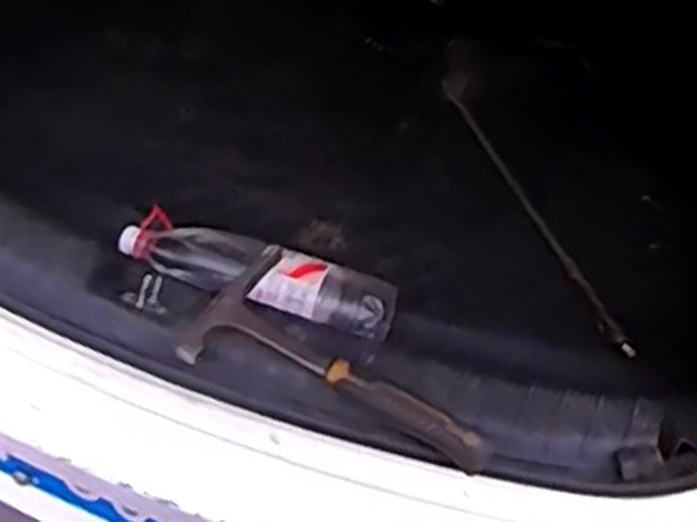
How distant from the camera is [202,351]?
0.906 metres

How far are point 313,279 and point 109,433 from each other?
28.2 centimetres

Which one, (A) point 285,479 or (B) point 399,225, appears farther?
(B) point 399,225

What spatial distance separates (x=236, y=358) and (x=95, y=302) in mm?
151

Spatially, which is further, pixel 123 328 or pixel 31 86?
pixel 31 86

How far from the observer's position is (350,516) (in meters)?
0.882

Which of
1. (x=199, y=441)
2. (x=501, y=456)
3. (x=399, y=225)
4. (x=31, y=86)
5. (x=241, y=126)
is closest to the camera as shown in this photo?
(x=501, y=456)

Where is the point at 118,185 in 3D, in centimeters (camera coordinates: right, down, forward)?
(-29.2, -9.7, 128.5)

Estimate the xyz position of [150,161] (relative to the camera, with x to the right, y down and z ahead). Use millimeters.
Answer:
(-253, -129, 1289)

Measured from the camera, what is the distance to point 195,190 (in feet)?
4.165

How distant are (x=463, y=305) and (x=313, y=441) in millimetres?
318

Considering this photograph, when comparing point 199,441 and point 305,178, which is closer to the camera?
point 199,441

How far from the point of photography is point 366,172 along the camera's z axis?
1268 millimetres

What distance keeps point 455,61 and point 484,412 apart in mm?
639

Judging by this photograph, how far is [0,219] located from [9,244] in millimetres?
27

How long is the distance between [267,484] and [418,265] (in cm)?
36.8

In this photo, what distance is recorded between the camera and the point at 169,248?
116.5 cm

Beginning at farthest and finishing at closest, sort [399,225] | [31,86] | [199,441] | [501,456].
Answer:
1. [31,86]
2. [399,225]
3. [199,441]
4. [501,456]

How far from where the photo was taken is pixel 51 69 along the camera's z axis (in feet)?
4.884

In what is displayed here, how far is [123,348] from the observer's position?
92.2cm

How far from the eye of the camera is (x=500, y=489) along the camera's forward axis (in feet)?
2.868

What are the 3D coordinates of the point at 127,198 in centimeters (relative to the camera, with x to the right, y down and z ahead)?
(-27.7, -8.1, 127.2)

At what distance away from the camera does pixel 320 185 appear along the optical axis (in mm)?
1268
